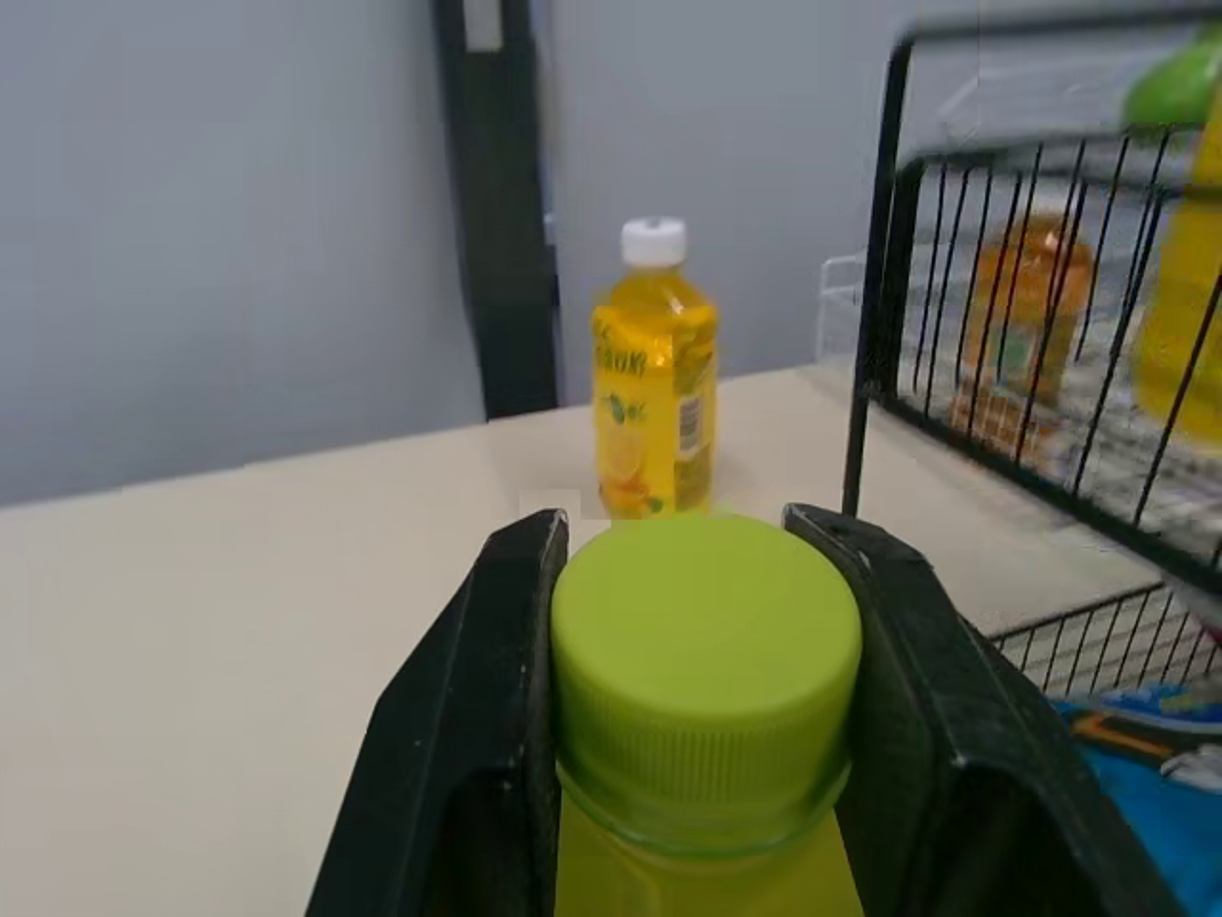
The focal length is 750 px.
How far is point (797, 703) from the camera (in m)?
0.064
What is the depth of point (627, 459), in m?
0.392
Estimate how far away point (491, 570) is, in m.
0.076
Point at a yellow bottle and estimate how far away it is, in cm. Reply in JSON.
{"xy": [653, 373], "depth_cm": 36.3}
